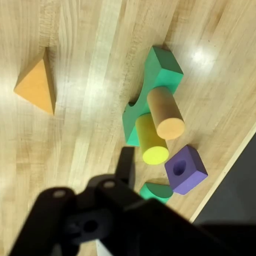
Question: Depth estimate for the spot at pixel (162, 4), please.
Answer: about 401 millimetres

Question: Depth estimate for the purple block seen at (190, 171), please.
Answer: about 547 millimetres

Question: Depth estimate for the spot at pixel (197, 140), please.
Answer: about 580 millimetres

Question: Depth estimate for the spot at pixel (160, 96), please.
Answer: about 379 millimetres

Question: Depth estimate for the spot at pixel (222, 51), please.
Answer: about 458 millimetres

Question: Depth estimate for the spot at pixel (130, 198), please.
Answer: about 105 millimetres

